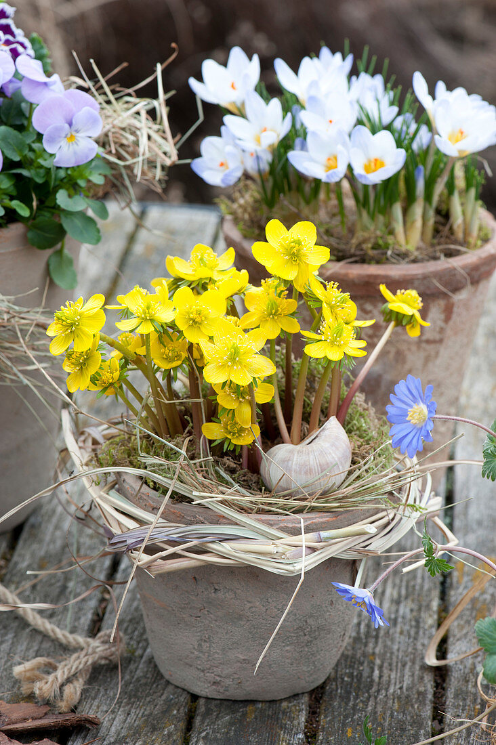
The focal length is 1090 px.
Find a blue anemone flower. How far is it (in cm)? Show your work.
Location: (411, 416)
Edge pixels: (409, 456), (412, 374)
Span in pixels = √((412 − 409)² + (456 − 374)²) = 82 px
Actual span ≈ 3.5 cm
Distance from the camera = focal length × actual span ÷ span in pixels = 1090 × 3.5 ÷ 82 = 46.5 cm
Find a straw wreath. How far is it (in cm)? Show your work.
Location: (238, 508)
Edge pixels: (93, 500), (432, 512)
Span in pixels = √((432 − 93)² + (512 − 500)²) = 339 px
Actual span ≈ 14.9 cm
Distance from the camera = focal length × actual span ÷ span in pixels = 1090 × 14.9 ÷ 339 = 47.9 cm
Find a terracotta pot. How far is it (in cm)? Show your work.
Location: (244, 615)
Edge pixels: (139, 588), (345, 642)
Span in pixels = √((345 − 139)² + (642 − 588)²) = 213 px
Actual span ≈ 9.8 cm
Distance from the camera = focal length × actual span ÷ span in pixels = 1090 × 9.8 ÷ 213 = 50.2 cm
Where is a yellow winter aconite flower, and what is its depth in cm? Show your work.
Location: (291, 252)
Edge pixels: (257, 240), (324, 263)
Span in pixels = √((324 − 257)² + (263 − 240)²) = 71 px
Actual span ≈ 3.0 cm
Distance from the camera = focal length × actual span ÷ span in pixels = 1090 × 3.0 ÷ 71 = 46.1 cm
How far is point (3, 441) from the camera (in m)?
0.621
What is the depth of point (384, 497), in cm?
48.1
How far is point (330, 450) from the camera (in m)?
0.476
